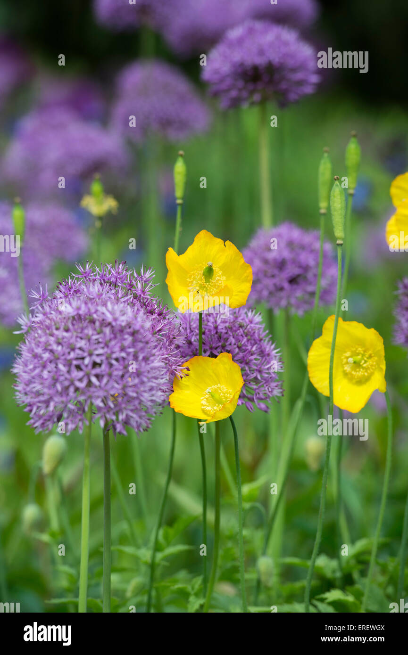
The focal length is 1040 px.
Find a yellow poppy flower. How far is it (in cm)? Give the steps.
Pixel: (348, 364)
Edges: (339, 317), (357, 411)
Apparent size = √((357 - 339)² + (411 - 317)²) = 96 px
True size ≈ 5.6 cm
Distance from the camera = focal length × true size / apparent size = 1040 × 5.6 / 96 = 60.7 cm
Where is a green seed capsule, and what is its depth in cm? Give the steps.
Pixel: (337, 210)
Edges: (336, 176), (340, 244)
Apparent size = √((340 - 336)² + (244 - 176)²) = 68 px
True size ≈ 3.8 cm
Distance from the camera = focal length × true size / apparent size = 1040 × 3.8 / 68 = 58.1 cm
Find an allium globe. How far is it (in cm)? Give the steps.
Pixel: (97, 352)
Edges: (33, 428), (151, 272)
Apparent size = √((151 - 33)² + (428 - 272)²) = 196 px
True size ≈ 10.1 cm
Distance from the camera = focal length × true size / apparent size = 1040 × 10.1 / 196 = 53.6 cm
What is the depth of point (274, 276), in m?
0.73
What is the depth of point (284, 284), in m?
0.73
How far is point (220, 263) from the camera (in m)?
0.60
